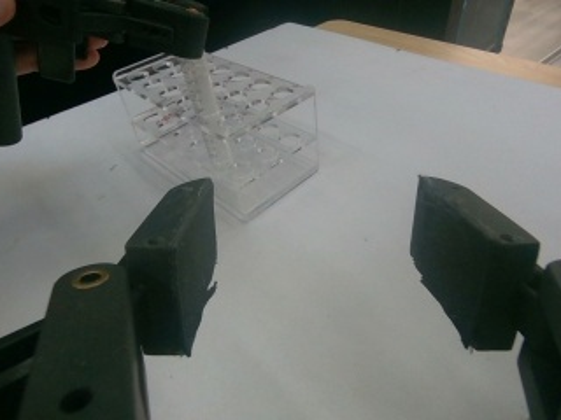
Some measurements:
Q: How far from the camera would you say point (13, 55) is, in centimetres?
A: 21.8 centimeters
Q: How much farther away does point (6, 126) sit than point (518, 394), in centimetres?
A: 6.0 centimeters
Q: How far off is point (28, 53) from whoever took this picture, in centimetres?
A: 22.7 centimeters
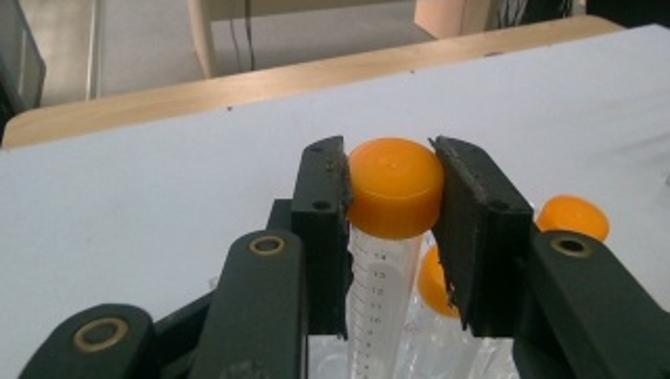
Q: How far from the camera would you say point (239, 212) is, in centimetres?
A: 32.1 centimeters
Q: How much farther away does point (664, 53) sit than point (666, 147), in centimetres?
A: 14.8 centimeters
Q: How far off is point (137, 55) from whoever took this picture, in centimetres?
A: 210.6 centimeters
